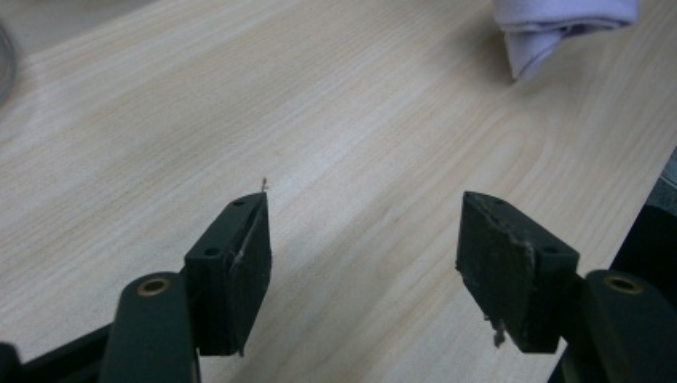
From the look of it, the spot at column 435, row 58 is 181 millimeters from the camera.
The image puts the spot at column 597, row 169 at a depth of 166 millimeters.
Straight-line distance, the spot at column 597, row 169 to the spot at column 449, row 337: 115 millimeters.
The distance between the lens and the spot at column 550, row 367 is 121 millimeters.
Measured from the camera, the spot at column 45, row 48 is 144 millimeters away.
